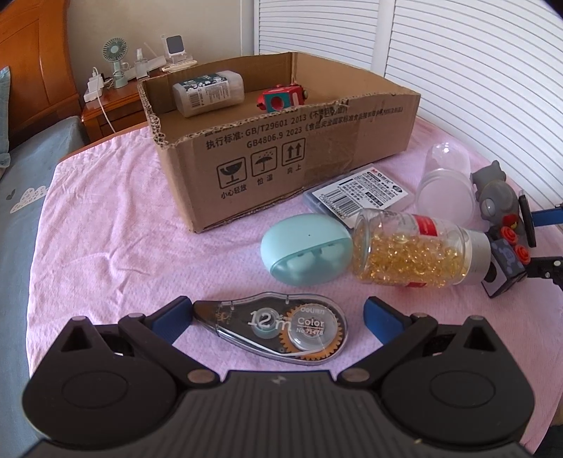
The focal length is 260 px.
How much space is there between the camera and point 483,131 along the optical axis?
40.1 cm

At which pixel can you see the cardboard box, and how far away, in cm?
(281, 155), 17.8 cm

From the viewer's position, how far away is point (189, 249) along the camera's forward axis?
17.8 centimetres

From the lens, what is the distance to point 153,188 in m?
0.224

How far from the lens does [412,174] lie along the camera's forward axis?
0.247 metres

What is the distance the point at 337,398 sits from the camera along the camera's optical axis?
5.1cm

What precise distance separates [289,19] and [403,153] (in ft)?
2.963

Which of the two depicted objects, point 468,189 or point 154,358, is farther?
point 468,189

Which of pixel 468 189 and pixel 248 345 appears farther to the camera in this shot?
pixel 468 189

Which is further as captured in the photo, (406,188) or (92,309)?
(406,188)

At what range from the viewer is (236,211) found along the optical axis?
0.629 feet

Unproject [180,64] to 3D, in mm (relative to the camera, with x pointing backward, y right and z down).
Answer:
(-772, -366, -641)

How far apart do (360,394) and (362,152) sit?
0.215m

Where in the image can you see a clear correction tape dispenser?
[278,329]

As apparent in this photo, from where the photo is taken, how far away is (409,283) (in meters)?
0.142

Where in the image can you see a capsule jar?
(415, 246)

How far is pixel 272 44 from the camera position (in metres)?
0.935

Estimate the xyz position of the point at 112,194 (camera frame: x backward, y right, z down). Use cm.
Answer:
(-22.0, -16.5, -4.2)

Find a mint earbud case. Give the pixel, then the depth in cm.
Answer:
(306, 250), 15.4 cm

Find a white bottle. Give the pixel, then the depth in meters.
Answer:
(208, 91), 0.277 meters

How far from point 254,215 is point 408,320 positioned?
0.455 feet

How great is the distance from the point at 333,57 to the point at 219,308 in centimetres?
88.0

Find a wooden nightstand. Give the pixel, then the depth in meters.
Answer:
(108, 107), 0.607 meters
